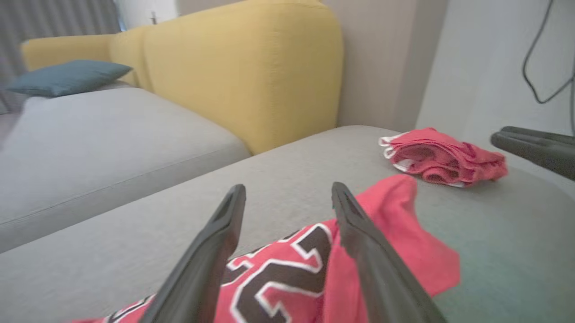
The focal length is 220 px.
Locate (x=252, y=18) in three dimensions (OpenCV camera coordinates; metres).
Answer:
(-0.083, -0.363, 0.511)

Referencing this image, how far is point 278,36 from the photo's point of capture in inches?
19.50

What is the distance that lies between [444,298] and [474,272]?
54 mm

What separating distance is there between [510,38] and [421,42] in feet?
0.62

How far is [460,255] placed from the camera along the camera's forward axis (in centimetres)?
22.2

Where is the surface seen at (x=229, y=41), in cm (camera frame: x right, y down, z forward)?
(-15.3, -34.3, 57.3)

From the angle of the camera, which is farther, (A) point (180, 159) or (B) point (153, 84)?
(B) point (153, 84)

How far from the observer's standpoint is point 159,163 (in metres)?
0.47

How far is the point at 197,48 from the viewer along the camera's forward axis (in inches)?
27.97

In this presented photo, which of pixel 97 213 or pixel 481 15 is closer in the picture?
pixel 97 213

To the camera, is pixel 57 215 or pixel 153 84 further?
pixel 153 84

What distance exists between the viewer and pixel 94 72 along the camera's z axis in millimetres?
1185

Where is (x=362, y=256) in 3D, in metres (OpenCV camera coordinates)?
(0.026, 0.029, 0.075)

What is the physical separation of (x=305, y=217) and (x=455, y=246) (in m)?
0.16

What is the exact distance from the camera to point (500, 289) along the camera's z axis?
0.19 metres

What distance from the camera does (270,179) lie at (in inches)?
13.28

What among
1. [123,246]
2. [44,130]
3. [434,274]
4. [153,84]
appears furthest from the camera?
[153,84]

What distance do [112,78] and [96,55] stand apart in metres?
1.08

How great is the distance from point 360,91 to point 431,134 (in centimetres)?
39.7

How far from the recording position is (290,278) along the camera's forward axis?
13.4 cm

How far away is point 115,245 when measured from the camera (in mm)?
230

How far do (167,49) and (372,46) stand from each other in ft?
2.72

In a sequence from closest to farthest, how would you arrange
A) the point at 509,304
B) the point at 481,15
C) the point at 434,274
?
1. the point at 434,274
2. the point at 509,304
3. the point at 481,15
